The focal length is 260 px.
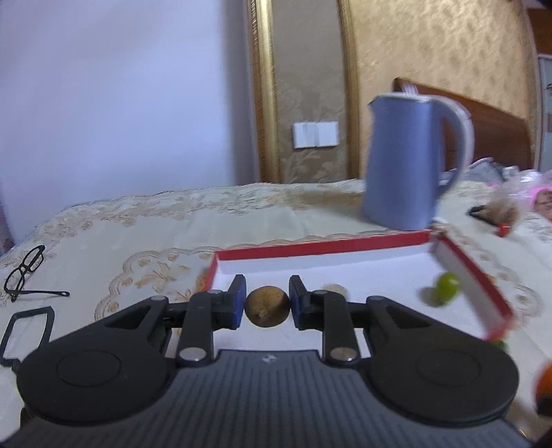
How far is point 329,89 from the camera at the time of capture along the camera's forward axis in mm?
830

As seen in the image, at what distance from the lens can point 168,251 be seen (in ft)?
1.245

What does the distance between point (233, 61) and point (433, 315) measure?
3.038 ft

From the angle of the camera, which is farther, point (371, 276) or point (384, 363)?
point (371, 276)

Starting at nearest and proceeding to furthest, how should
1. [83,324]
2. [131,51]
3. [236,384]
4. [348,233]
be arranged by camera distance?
1. [236,384]
2. [83,324]
3. [348,233]
4. [131,51]

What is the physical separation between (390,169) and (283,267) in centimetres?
23.9

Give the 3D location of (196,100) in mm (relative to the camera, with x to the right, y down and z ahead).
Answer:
(-252, -417, 816)

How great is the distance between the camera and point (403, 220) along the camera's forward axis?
15.55 inches

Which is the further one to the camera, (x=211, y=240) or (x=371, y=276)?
(x=211, y=240)

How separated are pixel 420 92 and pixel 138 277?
122.3 centimetres

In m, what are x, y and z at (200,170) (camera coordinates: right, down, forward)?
(-0.250, -0.177, 0.912)

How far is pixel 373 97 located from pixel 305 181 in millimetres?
472

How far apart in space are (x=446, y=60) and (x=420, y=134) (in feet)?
3.818

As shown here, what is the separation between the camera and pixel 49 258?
0.358m

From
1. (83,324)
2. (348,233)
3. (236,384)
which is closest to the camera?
(236,384)

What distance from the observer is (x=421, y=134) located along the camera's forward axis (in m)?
0.340

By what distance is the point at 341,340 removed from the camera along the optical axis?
0.218ft

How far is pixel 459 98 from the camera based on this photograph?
0.967m

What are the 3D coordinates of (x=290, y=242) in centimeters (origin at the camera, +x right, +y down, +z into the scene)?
(3.3, 3.7, 38.9)

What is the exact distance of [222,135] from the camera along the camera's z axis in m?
0.887

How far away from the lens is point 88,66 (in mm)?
646

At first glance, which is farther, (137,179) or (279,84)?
(137,179)

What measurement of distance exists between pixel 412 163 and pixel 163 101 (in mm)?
804
